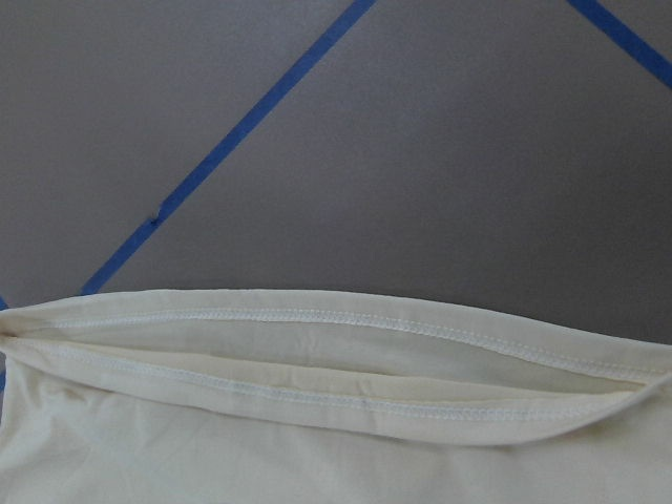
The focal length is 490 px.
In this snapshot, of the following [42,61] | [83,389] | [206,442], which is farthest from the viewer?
[42,61]

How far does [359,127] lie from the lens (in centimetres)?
28.6

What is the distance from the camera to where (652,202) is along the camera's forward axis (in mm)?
248

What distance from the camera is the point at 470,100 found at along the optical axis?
0.272 metres

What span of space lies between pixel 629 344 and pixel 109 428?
1.010ft

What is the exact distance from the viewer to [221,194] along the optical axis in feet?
0.996

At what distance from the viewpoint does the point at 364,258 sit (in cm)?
28.2

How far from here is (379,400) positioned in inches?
10.81

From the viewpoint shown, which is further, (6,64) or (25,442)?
(6,64)

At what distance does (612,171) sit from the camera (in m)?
0.253

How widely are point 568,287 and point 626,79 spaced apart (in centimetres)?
11.3

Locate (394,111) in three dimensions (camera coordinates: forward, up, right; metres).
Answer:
(0.282, 0.081, 0.033)

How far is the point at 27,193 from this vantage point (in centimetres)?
33.8

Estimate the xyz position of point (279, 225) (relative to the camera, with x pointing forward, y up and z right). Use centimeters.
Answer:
(29.4, 1.5, -3.5)

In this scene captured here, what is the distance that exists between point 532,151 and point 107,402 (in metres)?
0.299

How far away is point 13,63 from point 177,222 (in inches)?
7.11

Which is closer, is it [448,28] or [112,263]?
[448,28]

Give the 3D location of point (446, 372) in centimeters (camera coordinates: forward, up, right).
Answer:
(26.8, -6.7, 6.0)

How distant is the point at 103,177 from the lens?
0.323 m

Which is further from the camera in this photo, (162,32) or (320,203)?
(162,32)

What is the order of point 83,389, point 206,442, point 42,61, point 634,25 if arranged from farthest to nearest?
point 42,61 > point 83,389 > point 206,442 > point 634,25

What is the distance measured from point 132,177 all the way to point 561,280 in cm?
26.7
